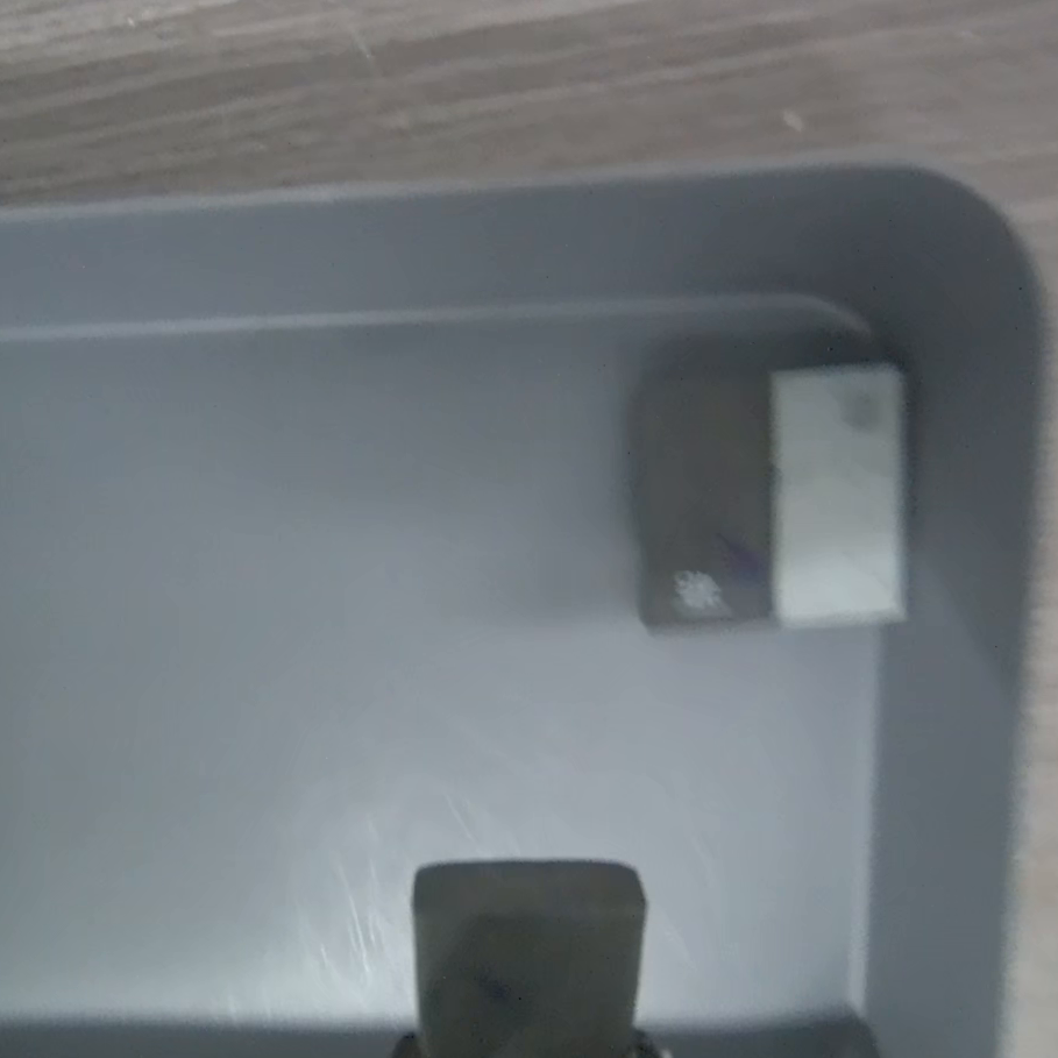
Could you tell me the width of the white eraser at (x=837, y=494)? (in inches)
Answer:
1.0 in.
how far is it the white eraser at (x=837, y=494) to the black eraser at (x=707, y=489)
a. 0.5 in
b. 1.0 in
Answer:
b. 1.0 in
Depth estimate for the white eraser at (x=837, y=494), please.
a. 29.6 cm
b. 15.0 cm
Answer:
b. 15.0 cm
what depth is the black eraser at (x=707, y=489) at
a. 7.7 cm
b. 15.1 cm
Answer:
b. 15.1 cm
